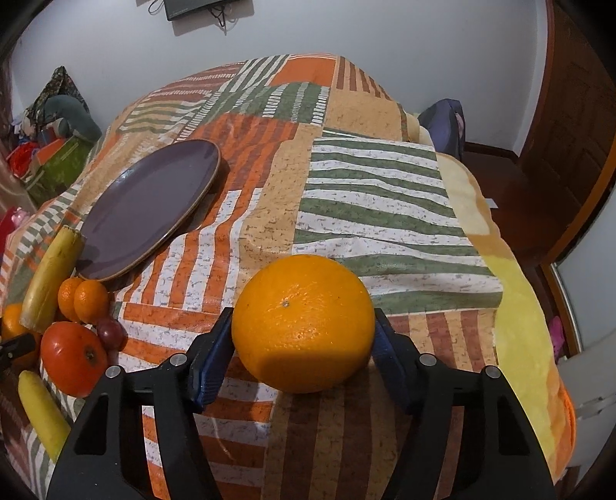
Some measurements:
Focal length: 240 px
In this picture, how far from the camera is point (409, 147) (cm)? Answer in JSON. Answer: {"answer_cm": 20.2}
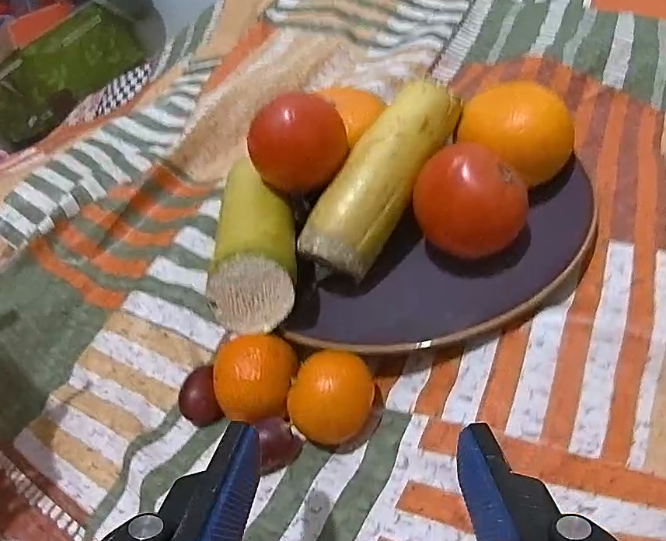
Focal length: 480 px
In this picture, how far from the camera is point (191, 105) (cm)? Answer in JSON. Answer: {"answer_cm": 42.6}
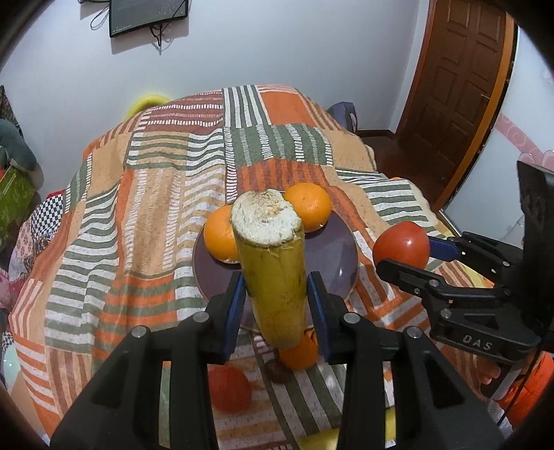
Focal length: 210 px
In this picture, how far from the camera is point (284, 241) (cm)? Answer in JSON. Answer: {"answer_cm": 8.6}
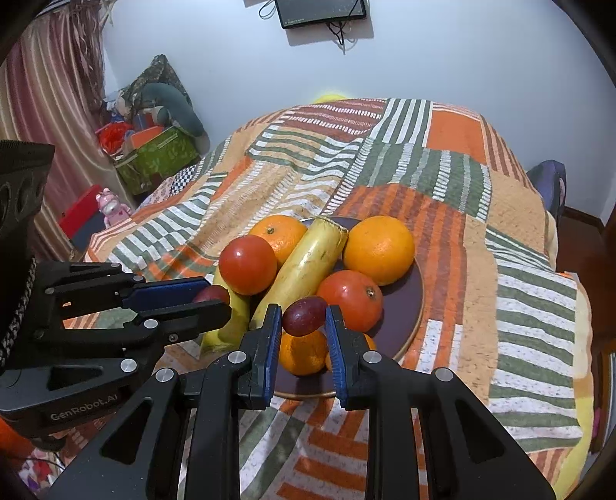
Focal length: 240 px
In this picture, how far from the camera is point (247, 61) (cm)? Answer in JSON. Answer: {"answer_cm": 92.3}
